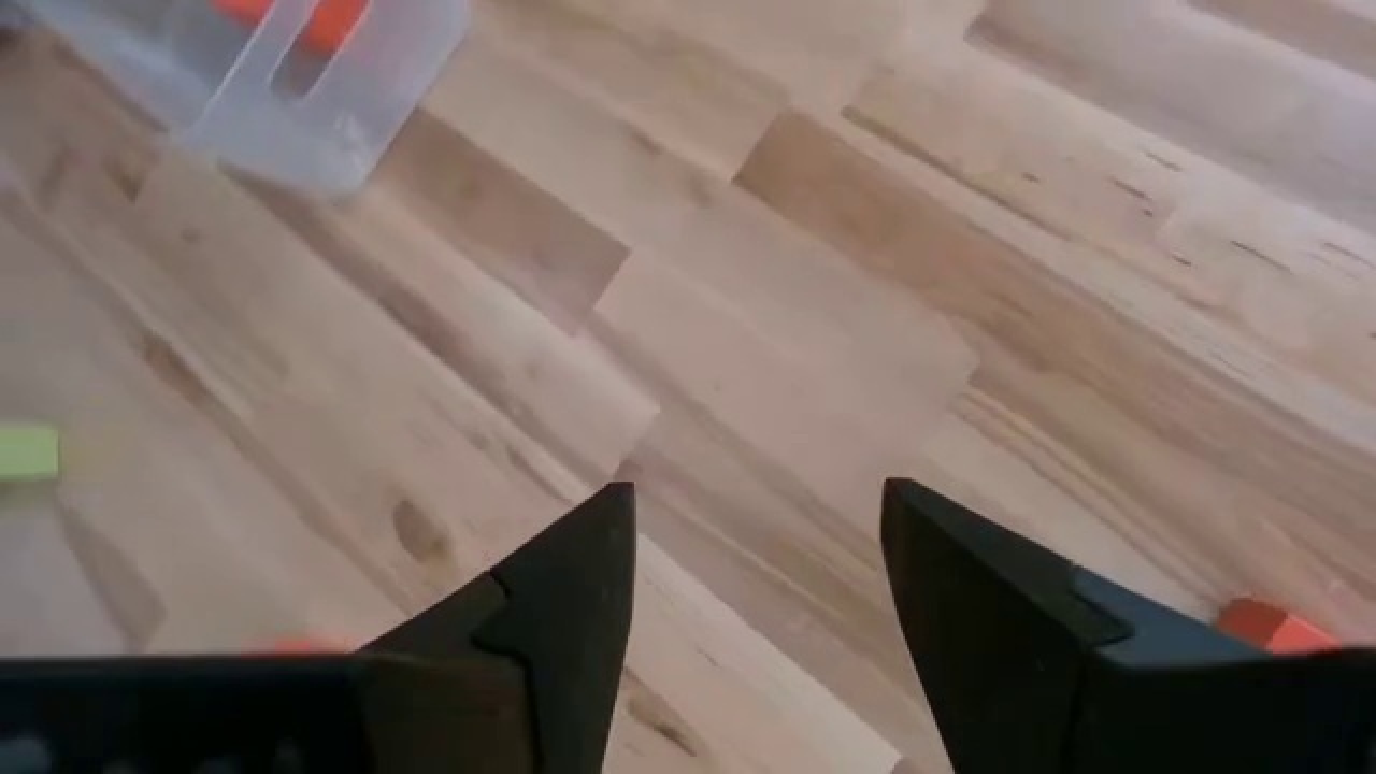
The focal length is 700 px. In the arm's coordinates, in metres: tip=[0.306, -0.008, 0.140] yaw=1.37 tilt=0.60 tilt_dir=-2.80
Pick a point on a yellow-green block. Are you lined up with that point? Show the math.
Yellow-green block: at (31, 459)
Going straight down, the gripper lands at: (872, 497)
Error right in the image ~ -0.423 m
Error up in the image ~ 0.017 m
Image right, in the arm's axes = (cos(yaw), sin(yaw)) = (cos(1.37), sin(1.37)) = (0.199, 0.980)
Image up, in the arm's axes = (-sin(yaw), cos(yaw)) = (-0.980, 0.199)
Move = error right * image right + error up * image up = -0.423 * (0.199, 0.980) + 0.017 * (-0.980, 0.199) = (-0.101, -0.411) m
Target = tip + move = (0.306, -0.008) + (-0.101, -0.411) = (0.205, -0.419) m
Distance to move = sqrt((-0.101)**2 + (-0.411)**2) = 0.423 m
Lined up (within 0.02 m)? 0.423 >= 0.02, so no
